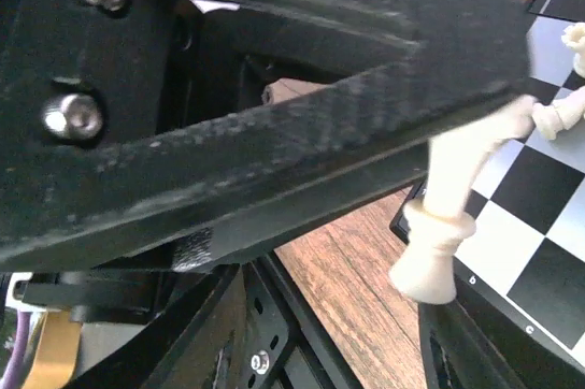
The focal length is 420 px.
**The distance from the gripper fingertips to the board at pixel (568, 251) is what in centimetres? Number only.**
12.6

